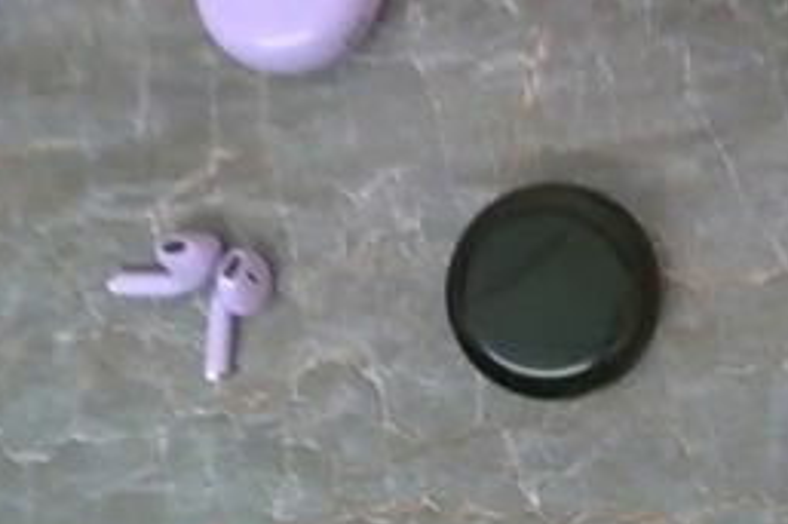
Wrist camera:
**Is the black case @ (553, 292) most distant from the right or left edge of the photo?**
left

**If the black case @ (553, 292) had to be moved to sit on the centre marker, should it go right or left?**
left

